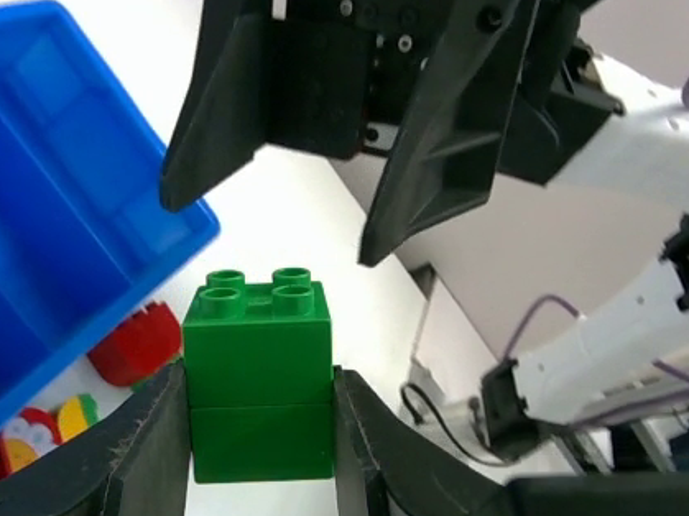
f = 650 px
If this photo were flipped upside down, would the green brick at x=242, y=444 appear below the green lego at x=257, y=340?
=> no
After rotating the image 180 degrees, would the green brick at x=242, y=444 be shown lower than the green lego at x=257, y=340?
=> no
